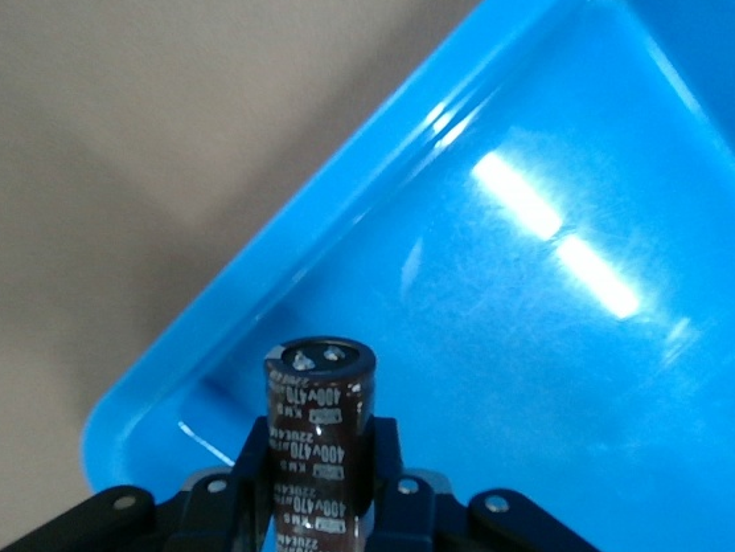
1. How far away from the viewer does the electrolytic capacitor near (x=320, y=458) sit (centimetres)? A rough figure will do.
The z-distance from the camera to the electrolytic capacitor near (x=320, y=458) is 13 cm.
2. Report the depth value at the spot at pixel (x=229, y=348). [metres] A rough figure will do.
From where the picture was taken, the spot at pixel (x=229, y=348) is about 0.18 m away.
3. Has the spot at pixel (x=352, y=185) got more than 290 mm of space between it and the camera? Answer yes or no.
no
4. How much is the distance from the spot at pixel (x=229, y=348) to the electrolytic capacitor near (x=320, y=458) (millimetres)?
The actual distance between the spot at pixel (x=229, y=348) and the electrolytic capacitor near (x=320, y=458) is close to 65 mm.
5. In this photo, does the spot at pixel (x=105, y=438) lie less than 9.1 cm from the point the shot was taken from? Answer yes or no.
no
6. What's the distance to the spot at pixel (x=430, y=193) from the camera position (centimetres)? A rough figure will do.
The depth of the spot at pixel (x=430, y=193) is 17 cm.
